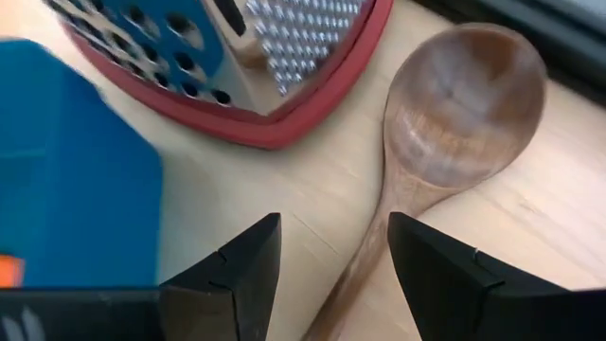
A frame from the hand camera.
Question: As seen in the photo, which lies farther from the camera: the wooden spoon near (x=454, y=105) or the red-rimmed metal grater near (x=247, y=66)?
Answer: the wooden spoon

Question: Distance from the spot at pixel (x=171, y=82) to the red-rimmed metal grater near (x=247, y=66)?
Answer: 3.9 cm

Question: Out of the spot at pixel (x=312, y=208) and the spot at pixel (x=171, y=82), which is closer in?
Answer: the spot at pixel (x=171, y=82)

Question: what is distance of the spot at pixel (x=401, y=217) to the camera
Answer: 10.0 cm

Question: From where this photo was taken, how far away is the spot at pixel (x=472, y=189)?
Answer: 13.8 cm

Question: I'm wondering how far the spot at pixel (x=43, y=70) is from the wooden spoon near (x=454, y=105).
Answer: 15.2 cm

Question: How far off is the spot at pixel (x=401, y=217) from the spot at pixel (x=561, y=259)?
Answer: 8.5 cm

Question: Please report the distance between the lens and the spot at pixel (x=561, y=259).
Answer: 12.8 cm

